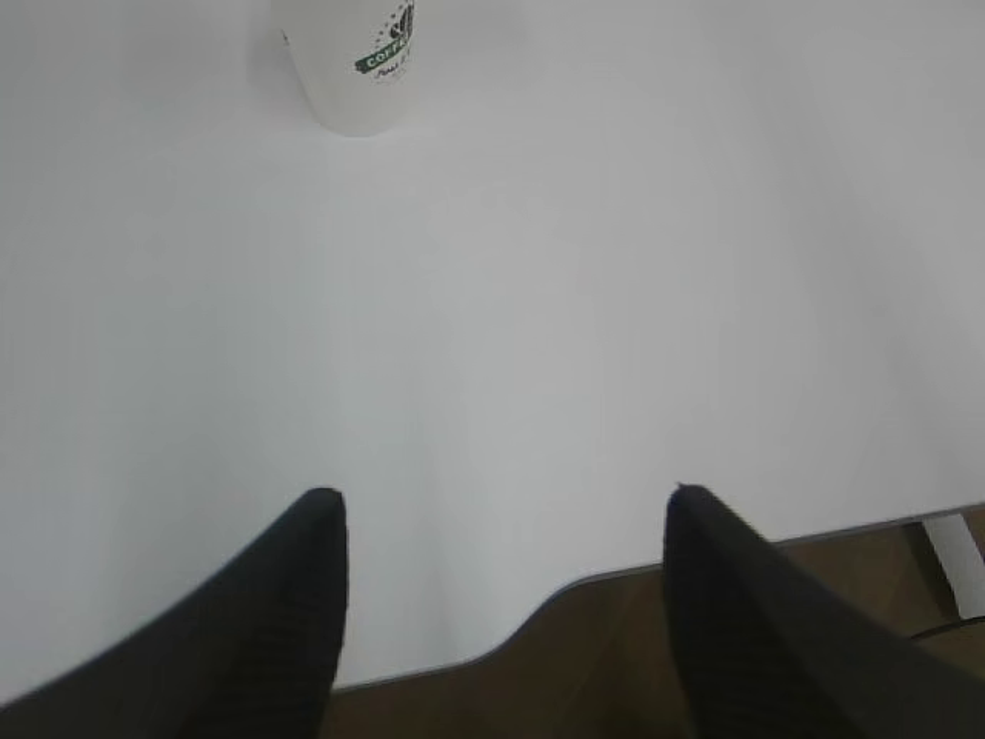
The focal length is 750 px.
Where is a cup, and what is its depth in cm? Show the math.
Pixel: (350, 60)
Edge pixels: (294, 68), (410, 68)
Size in pixels = 410 - 294 = 116 px
True size: about 6.0 cm
Distance = focal length * true size / size in pixels = 750 * 6.0 / 116 = 38.8 cm
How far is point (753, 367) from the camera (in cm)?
37.5
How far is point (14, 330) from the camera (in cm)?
37.0
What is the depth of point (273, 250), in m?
0.397
